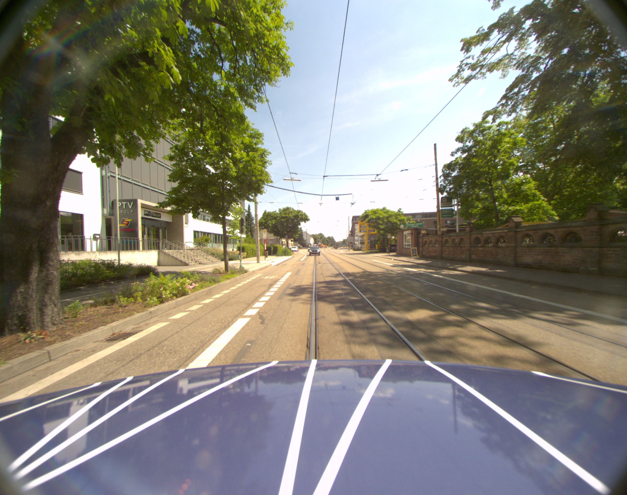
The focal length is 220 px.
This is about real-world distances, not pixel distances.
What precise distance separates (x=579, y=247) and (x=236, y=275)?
15.8 m

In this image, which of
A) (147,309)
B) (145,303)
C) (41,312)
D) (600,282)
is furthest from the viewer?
(600,282)

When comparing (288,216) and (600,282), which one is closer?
(600,282)

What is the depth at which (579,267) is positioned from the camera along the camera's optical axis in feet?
30.0

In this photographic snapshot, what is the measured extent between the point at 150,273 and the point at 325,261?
14915mm

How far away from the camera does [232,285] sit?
414 inches

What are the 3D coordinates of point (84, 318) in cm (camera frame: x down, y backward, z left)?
(161, -519, 544)

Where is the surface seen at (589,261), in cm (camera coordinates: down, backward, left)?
(45, -871, -1089)

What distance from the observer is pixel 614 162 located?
9.63 metres

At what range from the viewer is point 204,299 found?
25.6ft

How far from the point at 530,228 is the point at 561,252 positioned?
78.3 inches

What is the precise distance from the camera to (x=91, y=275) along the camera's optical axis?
892 cm

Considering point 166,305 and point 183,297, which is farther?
point 183,297

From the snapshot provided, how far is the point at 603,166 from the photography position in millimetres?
9874

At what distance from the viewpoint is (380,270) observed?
1404cm

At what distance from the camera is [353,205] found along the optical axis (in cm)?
2123

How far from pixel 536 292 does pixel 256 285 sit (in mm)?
10552

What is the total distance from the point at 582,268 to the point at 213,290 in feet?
49.0

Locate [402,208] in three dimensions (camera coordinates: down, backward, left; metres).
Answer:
(-8.03, -42.70, -17.11)

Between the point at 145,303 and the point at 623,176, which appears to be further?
the point at 623,176

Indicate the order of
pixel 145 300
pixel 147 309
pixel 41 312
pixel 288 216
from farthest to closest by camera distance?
pixel 288 216 → pixel 145 300 → pixel 147 309 → pixel 41 312

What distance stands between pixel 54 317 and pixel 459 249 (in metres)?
20.3

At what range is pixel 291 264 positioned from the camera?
21538mm
